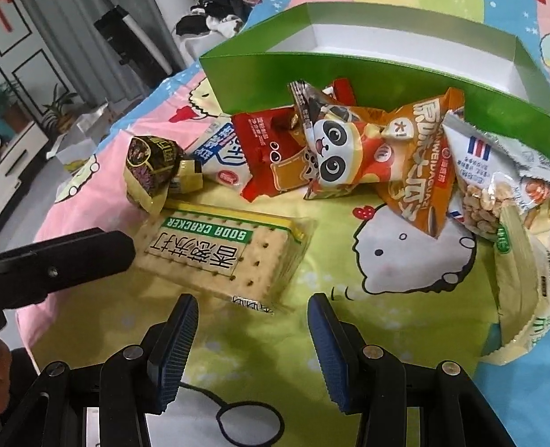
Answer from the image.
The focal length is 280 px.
soda cracker pack visible:
yes
the point at (123, 135) camera depth:
0.265 m
pixel of the green box:
(368, 89)
measured distance the point at (237, 45) to the point at (403, 223):
0.218 m
